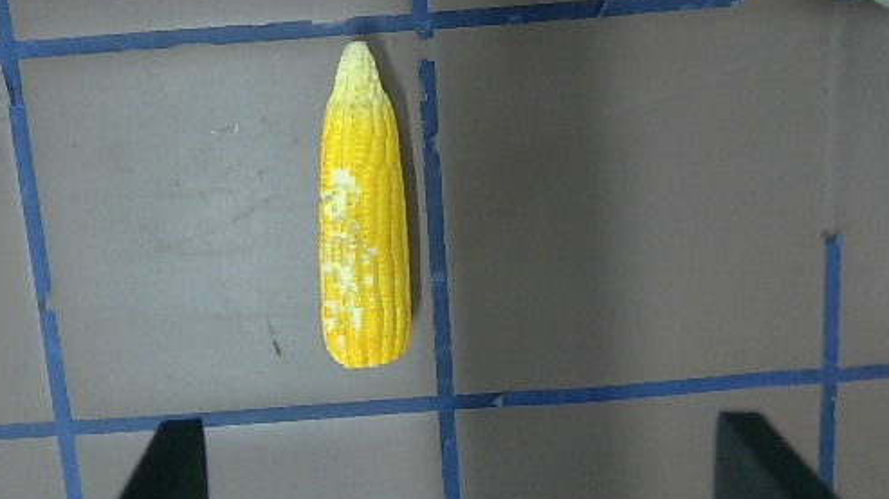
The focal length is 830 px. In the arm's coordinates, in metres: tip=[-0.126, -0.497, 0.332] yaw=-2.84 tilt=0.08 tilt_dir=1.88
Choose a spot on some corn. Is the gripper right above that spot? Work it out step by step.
Corn: pixel (366, 296)
Spot straight below the gripper: (409, 128)
Error right in the image ≈ -0.026 m
Error up in the image ≈ -0.089 m
Image right, in the arm's axes = (cos(yaw), sin(yaw)) = (cos(-2.84), sin(-2.84)) = (-0.955, -0.297)
Image up, in the arm's axes = (-sin(yaw), cos(yaw)) = (0.297, -0.955)
Move = error right · image right + error up · image up = -0.026 · (-0.955, -0.297) + (-0.089) · (0.297, -0.955) = (-0.002, 0.093) m
Goal = tip + move = (-0.126, -0.497) + (-0.002, 0.093) = (-0.128, -0.404) m
Distance to move = √((-0.002)² + 0.093²) = 0.093 m
Lined up (within 0.02 m)? 0.093 ≥ 0.02, so no
